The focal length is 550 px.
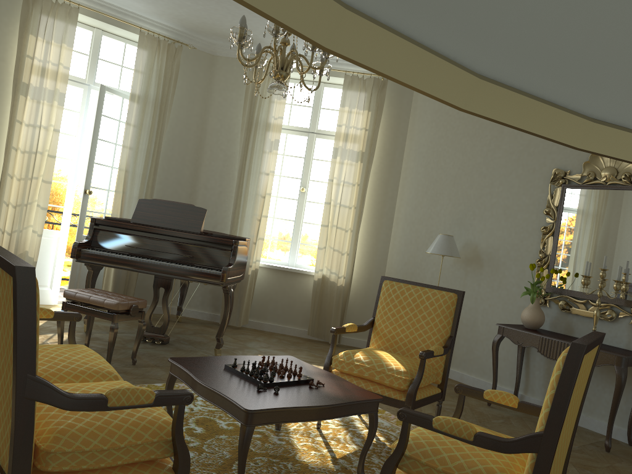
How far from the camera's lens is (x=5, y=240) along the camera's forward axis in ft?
19.0

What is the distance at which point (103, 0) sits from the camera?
247 inches

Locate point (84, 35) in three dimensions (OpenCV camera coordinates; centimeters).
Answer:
(-278, -242, 657)

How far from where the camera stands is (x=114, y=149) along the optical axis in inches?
266

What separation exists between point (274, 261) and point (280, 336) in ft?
3.56

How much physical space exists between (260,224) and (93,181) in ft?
6.74

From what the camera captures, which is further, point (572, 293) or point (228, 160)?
point (228, 160)

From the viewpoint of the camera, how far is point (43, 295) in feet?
21.5

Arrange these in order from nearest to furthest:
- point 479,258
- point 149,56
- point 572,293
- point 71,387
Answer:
point 71,387, point 572,293, point 479,258, point 149,56

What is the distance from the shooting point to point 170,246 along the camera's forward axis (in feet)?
17.3

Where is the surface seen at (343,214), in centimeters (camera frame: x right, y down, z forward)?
(35, -28, 688)

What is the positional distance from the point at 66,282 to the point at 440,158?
1034cm

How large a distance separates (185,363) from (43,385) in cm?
144

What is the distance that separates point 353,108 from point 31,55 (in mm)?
3660

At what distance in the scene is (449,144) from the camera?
21.2 feet

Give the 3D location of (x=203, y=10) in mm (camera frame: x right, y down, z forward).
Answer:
(-1243, -2516, 6071)

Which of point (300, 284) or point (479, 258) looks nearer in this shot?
point (479, 258)

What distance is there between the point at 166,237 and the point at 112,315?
3.74ft

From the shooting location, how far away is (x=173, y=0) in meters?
5.93

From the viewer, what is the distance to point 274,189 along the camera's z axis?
7489 mm

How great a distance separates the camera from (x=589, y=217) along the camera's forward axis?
16.5ft

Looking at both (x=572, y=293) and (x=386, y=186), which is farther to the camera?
(x=386, y=186)

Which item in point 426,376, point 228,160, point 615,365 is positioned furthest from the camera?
point 228,160
